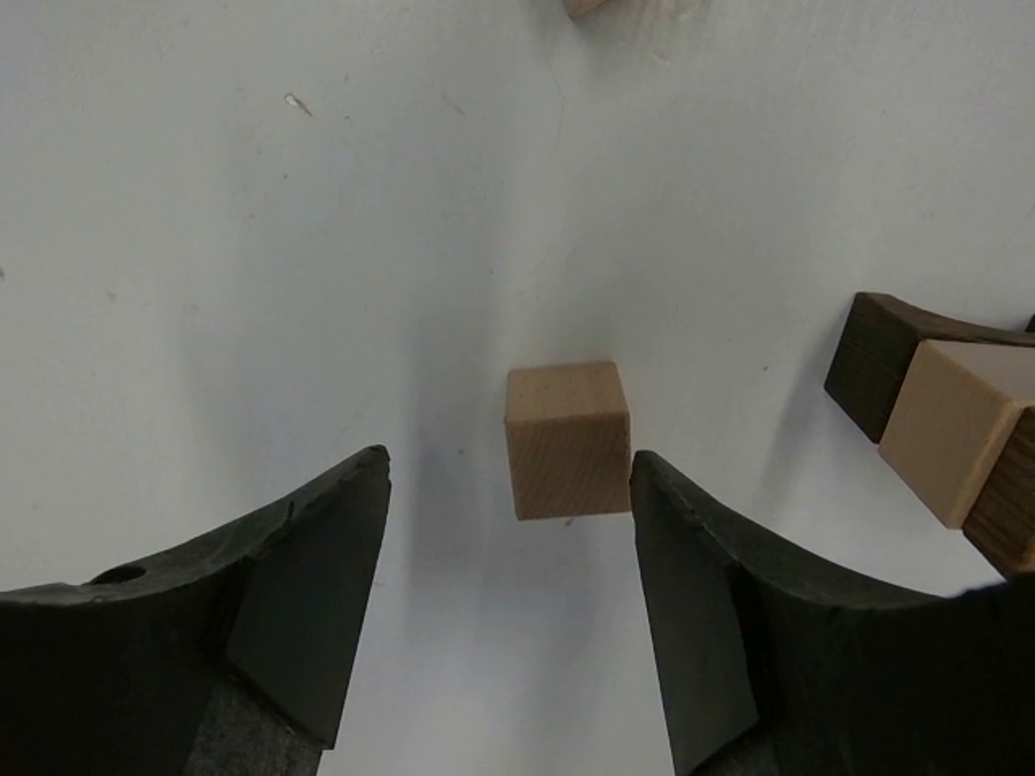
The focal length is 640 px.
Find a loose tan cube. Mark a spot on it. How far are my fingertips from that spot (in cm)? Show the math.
Where the fingertips would meet: pixel (507, 463), depth ~ 14.9 cm
Loose tan cube: pixel (566, 438), depth ~ 14.9 cm
Ahead = object depth - fingertip depth = 14.9 - 14.9 = 0.0 cm
Right of the fingertips ~ 1.4 cm
Down from the fingertips ~ -0.6 cm
Straight-line distance = sqrt(ahead**2 + right**2 + down**2) = sqrt(0.0**2 + 1.4**2 + (-0.6)**2) = 1.5 cm
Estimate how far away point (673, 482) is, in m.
0.118
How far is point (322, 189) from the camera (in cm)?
15.3
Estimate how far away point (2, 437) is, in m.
0.185
